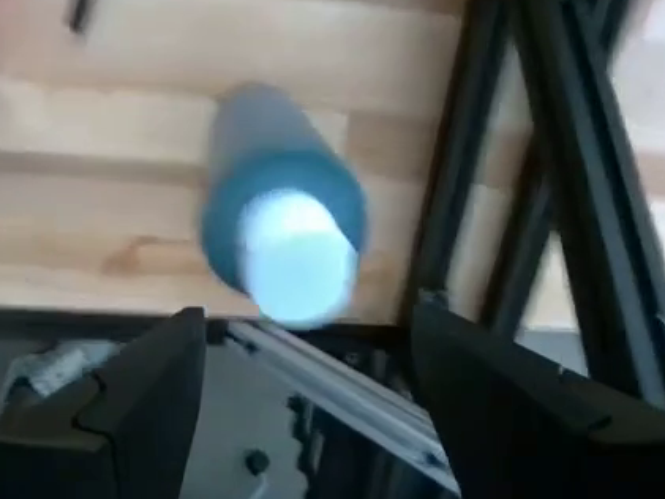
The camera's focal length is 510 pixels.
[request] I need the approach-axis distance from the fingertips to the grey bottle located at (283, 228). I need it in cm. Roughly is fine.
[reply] 2 cm
